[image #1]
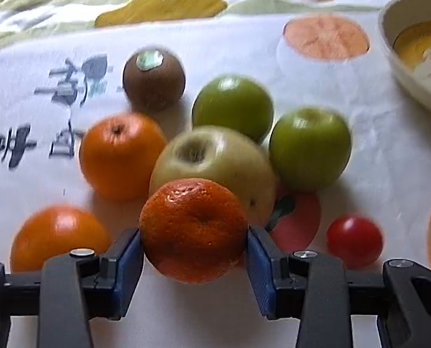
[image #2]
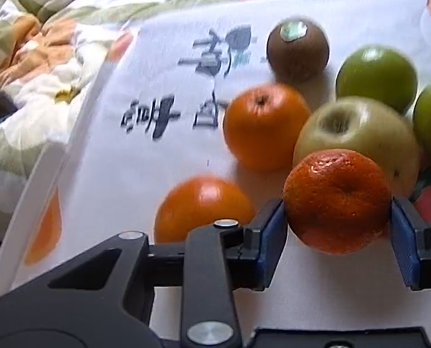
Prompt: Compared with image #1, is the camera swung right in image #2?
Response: no

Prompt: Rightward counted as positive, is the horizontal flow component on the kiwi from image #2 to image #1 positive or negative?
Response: negative

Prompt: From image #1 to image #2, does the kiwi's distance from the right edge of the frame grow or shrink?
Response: shrink

